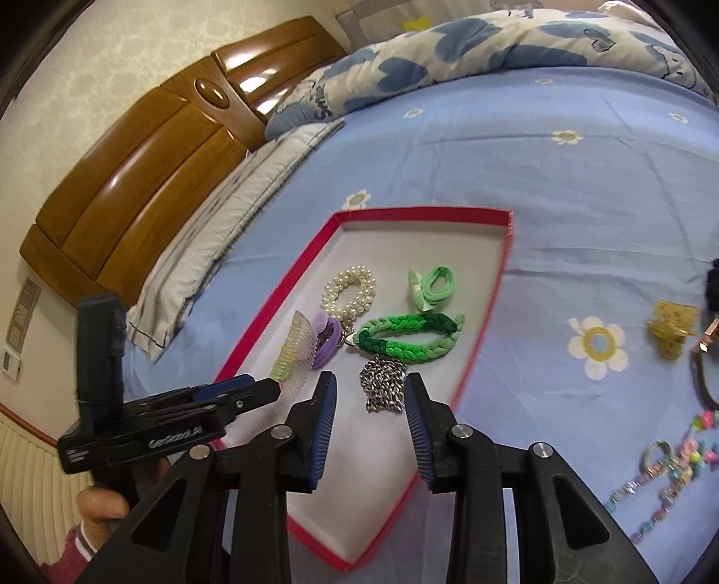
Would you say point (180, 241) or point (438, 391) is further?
point (180, 241)

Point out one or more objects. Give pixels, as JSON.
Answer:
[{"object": "beaded chain", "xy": [666, 495]}, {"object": "silver chain", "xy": [384, 388]}, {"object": "clear hair comb", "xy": [292, 354]}, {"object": "duvet", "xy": [472, 54]}, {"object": "pearl bracelet", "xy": [351, 289]}, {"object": "red-rimmed white tray", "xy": [499, 263]}]

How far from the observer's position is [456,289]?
216 mm

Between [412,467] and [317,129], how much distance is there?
778 millimetres

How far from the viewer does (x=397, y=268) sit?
260 millimetres

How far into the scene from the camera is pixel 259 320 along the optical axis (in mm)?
274

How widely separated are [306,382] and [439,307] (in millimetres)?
127

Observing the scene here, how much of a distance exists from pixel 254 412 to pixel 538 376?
0.24 m

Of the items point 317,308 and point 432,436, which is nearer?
point 432,436

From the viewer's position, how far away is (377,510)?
0.465 ft

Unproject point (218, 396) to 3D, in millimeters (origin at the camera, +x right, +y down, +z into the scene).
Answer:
(-97, 58, 157)

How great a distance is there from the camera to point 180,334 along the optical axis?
0.41 metres

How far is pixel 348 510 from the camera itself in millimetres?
148

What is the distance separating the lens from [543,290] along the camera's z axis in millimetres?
177

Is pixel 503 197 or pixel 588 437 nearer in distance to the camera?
pixel 588 437

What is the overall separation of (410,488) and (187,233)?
2.558 feet

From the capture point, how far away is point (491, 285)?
0.20m

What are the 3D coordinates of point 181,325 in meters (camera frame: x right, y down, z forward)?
(-0.339, 0.031, 0.426)
